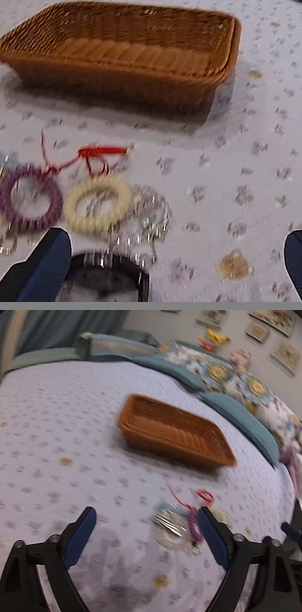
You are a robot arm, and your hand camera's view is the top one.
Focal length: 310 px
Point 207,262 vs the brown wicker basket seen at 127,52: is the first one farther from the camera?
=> no
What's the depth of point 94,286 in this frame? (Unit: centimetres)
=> 17.1 centimetres
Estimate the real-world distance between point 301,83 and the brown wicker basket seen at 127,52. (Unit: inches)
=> 10.1 inches
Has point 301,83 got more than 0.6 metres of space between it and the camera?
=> no
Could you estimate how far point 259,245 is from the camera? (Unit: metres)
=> 0.202 metres
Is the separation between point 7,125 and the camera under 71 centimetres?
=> yes
